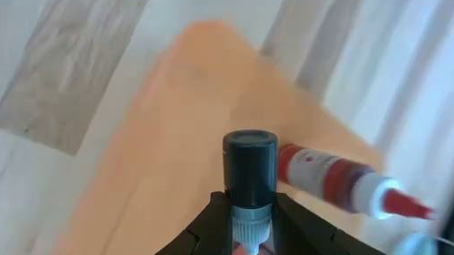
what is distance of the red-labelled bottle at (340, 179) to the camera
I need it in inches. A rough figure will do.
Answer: About 7 in.
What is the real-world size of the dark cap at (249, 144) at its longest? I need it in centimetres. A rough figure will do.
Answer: About 3 cm.
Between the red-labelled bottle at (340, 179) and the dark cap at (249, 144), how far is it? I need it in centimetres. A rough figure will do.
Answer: About 12 cm.
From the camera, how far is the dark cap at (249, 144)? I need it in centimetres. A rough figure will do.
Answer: About 9 cm.
